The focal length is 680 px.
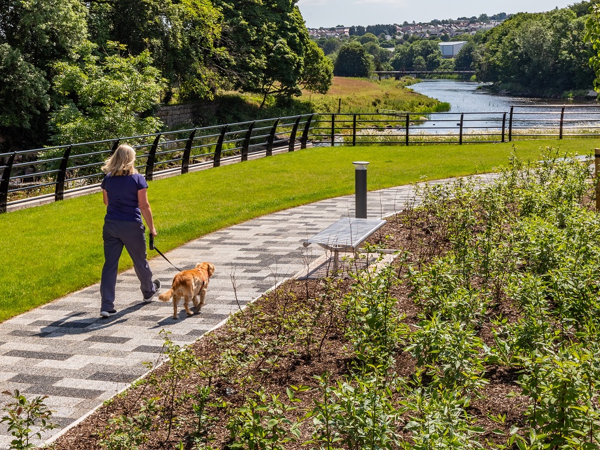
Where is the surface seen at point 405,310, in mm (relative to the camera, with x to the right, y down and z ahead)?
(977, 793, 6538)

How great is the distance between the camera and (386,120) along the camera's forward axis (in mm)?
25434

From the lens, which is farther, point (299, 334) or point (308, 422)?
point (299, 334)

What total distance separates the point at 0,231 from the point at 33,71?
1721 centimetres

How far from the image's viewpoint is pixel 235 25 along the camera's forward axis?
40.2 meters

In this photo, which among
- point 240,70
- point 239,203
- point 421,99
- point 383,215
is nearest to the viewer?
point 383,215

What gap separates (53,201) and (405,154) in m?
12.1

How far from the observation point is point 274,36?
140 feet

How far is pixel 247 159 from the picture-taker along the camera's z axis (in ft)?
69.5

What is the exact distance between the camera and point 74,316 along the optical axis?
7.45 meters

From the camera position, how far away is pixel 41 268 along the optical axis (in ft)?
29.7

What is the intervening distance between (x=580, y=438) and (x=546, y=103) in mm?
82848

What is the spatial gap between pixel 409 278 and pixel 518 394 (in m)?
2.51

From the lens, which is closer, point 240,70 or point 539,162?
point 539,162

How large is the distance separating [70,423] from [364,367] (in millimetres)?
2069

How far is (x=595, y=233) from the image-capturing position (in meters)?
7.14

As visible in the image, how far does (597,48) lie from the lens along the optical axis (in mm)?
11601

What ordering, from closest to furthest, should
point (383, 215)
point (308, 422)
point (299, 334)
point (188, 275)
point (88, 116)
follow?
point (308, 422) < point (299, 334) < point (188, 275) < point (383, 215) < point (88, 116)

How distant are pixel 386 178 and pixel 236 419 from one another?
549 inches

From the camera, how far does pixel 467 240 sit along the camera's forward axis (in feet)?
26.4

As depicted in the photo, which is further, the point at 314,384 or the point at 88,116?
the point at 88,116

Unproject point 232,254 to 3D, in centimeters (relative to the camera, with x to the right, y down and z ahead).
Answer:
(-101, 43, 1020)

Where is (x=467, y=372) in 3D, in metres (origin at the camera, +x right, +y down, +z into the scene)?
(0.98, 0.86, 4.18)
